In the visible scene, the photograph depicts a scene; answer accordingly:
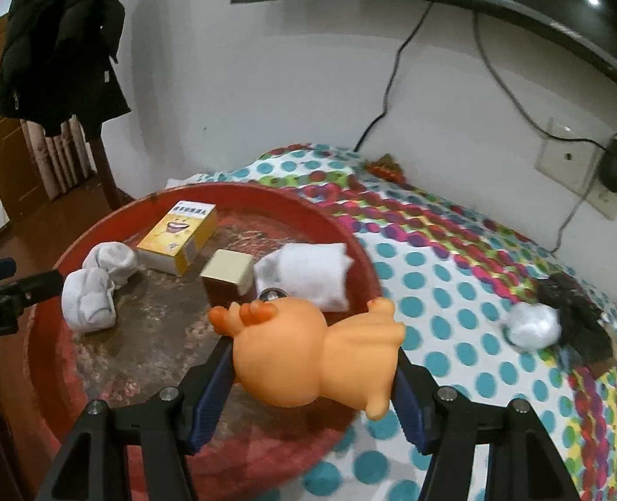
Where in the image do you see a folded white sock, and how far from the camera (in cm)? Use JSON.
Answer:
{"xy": [308, 271], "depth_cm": 19.6}

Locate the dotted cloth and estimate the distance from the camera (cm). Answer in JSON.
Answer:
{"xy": [443, 280], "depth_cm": 26.0}

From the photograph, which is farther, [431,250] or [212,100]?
[212,100]

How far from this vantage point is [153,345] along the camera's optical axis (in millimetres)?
186

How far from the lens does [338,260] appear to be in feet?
0.645

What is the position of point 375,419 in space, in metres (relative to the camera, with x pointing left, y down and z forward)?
(-0.025, 0.061, 0.083)

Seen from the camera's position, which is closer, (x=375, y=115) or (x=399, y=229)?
(x=399, y=229)

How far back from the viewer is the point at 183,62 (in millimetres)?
558

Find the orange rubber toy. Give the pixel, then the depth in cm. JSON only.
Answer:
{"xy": [317, 359], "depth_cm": 9.5}

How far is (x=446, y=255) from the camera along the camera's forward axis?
0.290 m

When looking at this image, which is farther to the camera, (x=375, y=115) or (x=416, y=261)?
(x=375, y=115)

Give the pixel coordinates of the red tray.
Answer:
[158, 382]

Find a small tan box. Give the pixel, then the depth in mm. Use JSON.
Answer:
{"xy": [228, 271], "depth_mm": 169}

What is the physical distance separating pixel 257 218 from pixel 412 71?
317mm

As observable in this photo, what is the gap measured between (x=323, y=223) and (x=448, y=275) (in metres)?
0.147

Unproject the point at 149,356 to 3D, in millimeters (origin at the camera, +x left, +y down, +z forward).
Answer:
(128, 83, 178)

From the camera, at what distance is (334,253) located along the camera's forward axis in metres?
0.200

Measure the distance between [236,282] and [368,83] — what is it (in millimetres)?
385

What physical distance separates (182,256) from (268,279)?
93mm

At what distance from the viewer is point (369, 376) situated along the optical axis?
0.088 meters

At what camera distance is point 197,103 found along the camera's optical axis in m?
0.617

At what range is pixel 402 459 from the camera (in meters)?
0.131
